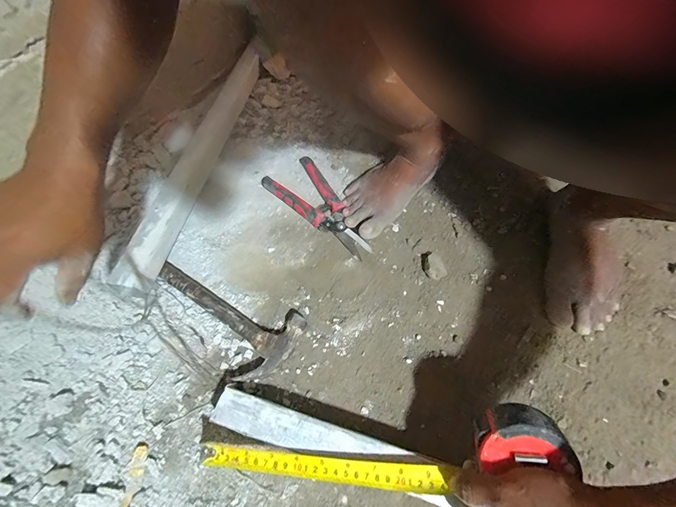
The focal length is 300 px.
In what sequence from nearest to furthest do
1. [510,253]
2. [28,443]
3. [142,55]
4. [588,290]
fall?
1. [142,55]
2. [28,443]
3. [588,290]
4. [510,253]

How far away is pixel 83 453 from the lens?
333 mm

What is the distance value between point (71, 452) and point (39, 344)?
0.152 metres

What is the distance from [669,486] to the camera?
19.4 cm

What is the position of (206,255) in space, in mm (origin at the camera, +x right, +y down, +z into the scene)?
(-199, 3, 459)

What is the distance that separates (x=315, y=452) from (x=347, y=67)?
0.747 metres

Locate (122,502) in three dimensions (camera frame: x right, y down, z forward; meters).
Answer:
(-0.217, 0.251, 0.307)

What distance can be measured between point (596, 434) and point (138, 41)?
0.626m

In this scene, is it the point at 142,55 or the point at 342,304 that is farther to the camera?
the point at 342,304

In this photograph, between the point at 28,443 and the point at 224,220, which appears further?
the point at 224,220

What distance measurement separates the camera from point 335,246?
47.5cm

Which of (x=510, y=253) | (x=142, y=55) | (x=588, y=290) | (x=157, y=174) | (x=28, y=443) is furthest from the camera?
(x=157, y=174)

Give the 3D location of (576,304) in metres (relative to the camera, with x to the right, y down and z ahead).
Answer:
(0.325, 0.069, 0.416)

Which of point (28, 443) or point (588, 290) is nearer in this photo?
point (28, 443)

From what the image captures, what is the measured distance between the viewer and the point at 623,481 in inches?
13.16

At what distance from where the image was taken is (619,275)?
0.459 m

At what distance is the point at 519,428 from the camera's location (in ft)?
0.809

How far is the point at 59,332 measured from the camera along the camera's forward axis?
403 millimetres

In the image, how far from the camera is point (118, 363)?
1.233ft

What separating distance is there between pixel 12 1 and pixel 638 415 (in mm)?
869

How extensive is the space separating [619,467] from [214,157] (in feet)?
2.283

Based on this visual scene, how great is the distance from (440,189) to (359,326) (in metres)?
0.296

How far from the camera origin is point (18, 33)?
0.360 metres
